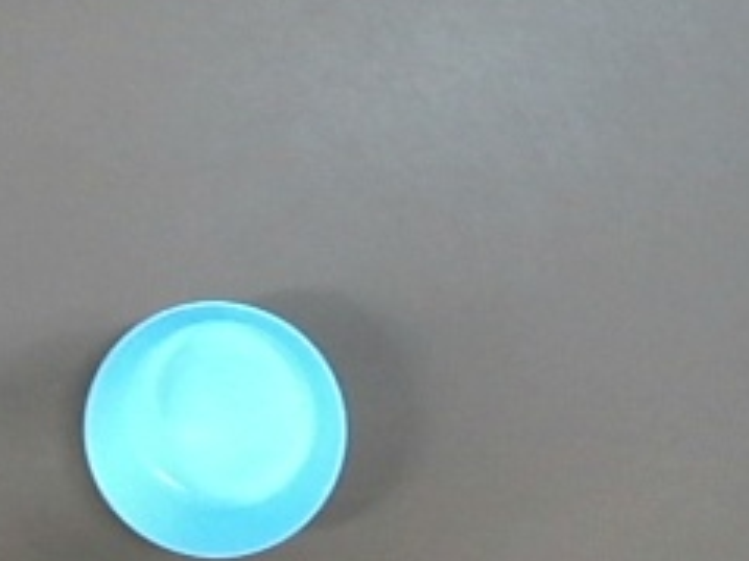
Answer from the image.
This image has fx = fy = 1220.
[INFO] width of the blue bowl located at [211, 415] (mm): 124
